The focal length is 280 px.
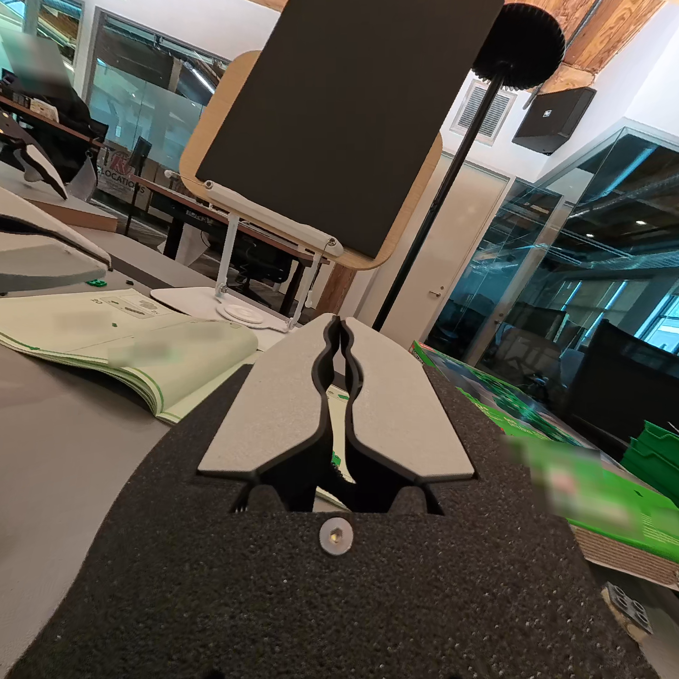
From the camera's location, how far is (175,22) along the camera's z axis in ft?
11.983

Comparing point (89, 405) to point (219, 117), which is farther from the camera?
point (219, 117)

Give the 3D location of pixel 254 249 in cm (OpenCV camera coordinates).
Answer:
(-51.6, -54.8, 173.5)

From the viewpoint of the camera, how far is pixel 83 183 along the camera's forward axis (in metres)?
2.532

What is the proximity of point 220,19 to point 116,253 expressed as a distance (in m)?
5.009

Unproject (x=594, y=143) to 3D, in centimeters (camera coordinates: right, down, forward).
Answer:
(200.6, -154.4, 224.3)

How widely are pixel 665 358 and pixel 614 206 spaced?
12.790 feet

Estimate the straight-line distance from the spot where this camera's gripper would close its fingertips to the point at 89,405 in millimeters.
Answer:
181

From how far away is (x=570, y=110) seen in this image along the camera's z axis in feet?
8.708

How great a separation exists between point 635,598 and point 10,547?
0.430 meters

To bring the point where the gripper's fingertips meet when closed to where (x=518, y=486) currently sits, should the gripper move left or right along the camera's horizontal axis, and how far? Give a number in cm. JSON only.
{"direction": "right", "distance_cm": 3.8}

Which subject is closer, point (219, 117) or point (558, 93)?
point (219, 117)

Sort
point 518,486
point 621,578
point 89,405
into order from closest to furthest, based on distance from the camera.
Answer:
point 518,486, point 89,405, point 621,578

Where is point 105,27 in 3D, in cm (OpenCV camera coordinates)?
(-323.6, -432.9, 394.7)

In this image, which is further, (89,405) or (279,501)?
(89,405)

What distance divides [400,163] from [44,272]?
1.317ft

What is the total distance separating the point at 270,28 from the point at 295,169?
470.9 cm

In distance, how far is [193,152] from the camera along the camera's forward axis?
0.413 meters

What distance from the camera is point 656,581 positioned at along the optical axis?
0.709 ft

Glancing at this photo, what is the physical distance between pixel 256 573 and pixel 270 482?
0.76 inches

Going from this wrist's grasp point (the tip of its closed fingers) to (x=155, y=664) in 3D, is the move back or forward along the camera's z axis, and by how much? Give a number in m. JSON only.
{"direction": "back", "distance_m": 0.106}

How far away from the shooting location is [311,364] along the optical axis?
95mm

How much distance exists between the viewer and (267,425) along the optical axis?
0.242ft

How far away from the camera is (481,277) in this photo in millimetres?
3682

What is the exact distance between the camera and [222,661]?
0.037m

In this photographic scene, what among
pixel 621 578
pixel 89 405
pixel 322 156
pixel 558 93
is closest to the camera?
pixel 89 405

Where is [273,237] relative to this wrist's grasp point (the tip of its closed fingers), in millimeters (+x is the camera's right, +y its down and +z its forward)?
(-405, -614, 1605)
